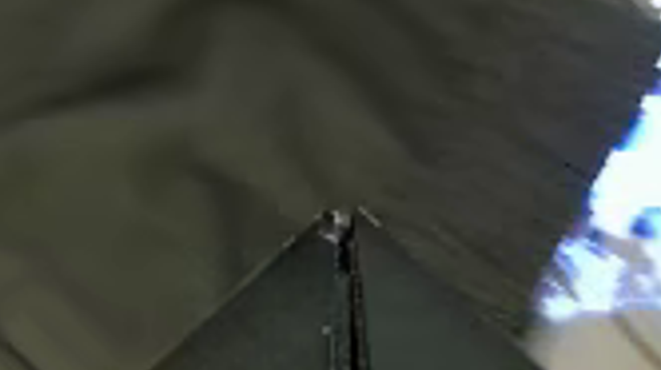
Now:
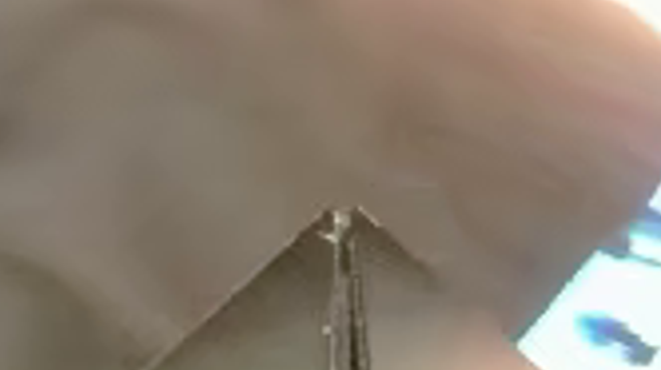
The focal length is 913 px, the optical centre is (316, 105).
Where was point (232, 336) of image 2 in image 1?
on the gripper
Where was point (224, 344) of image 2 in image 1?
on the gripper
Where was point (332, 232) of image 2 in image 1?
moved
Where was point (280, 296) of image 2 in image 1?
on the gripper
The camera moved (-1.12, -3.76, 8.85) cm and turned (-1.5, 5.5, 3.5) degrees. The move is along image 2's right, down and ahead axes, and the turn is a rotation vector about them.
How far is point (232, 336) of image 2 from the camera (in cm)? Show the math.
Match in image 1: it moves with the camera, so can't triangulate
Depth by eye ≈ 13.6 cm
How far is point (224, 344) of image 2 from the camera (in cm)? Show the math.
Match in image 1: it moves with the camera, so can't triangulate
Depth by eye ≈ 13.4 cm
